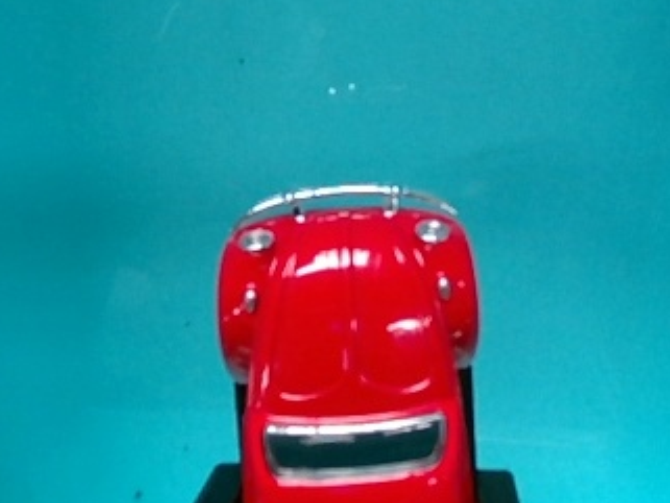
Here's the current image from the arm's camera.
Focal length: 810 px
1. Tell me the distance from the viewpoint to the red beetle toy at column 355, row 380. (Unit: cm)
Approx. 12.7 centimeters
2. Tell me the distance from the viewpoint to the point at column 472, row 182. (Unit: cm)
Approx. 20.4 centimeters
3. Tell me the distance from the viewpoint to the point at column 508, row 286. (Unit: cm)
Approx. 21.4 centimeters
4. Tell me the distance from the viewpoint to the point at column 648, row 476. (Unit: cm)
Approx. 23.3 centimeters
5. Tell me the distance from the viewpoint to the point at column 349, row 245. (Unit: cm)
Approx. 13.8 centimeters
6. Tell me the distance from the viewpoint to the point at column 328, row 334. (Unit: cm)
Approx. 13.0 centimeters
